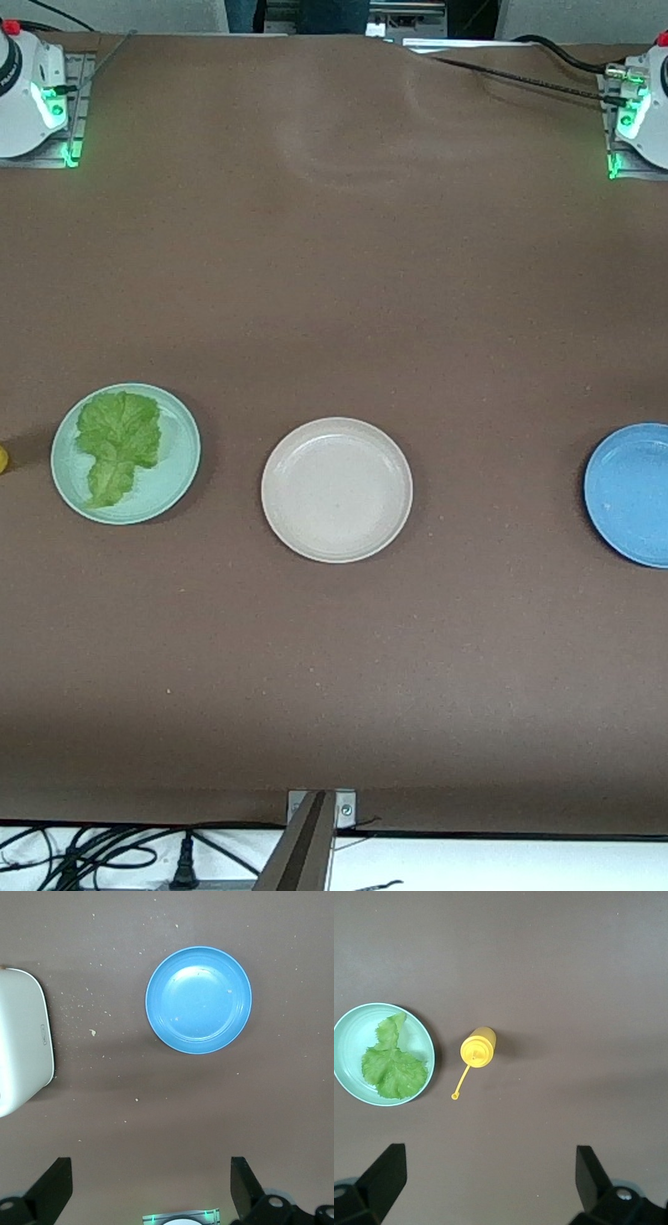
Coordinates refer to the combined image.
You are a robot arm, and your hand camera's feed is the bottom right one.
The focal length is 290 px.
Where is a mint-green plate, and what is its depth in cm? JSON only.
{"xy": [343, 1028], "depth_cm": 53.9}
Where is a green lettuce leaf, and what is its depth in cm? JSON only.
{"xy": [391, 1064], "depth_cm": 55.3}
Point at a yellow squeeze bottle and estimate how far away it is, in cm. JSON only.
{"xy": [478, 1048], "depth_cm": 41.1}
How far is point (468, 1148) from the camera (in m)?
0.60
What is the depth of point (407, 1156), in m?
0.61
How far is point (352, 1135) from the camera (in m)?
0.60
